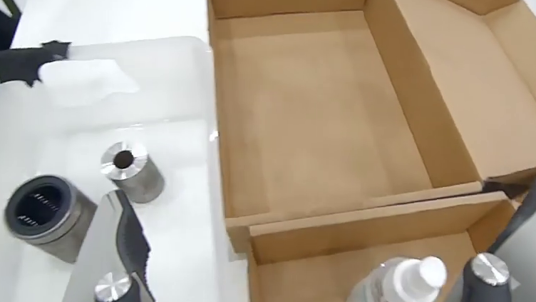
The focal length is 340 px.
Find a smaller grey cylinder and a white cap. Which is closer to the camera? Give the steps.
Smaller grey cylinder: at (127, 165), depth ≈ 29.3 cm
White cap: at (422, 277), depth ≈ 16.5 cm
Depths: 16.5 < 29.3
Closer to the camera: white cap
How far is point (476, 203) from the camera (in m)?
0.270
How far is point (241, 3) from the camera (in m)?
0.430
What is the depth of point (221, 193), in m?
0.229
